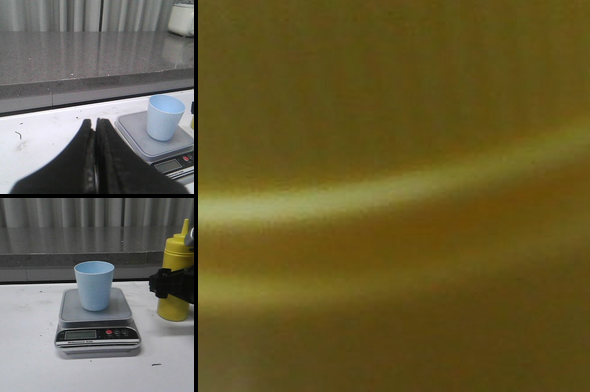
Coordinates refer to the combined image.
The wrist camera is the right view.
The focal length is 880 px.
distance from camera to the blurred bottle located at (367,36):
19.3 centimetres
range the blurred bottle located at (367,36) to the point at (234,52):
3.1 centimetres
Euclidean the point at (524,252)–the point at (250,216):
7.8 centimetres
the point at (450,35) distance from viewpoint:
19.6 centimetres
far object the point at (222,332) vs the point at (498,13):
the point at (498,13)
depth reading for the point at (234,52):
19.8 centimetres
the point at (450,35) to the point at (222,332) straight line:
8.9 centimetres
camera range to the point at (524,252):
17.0 centimetres
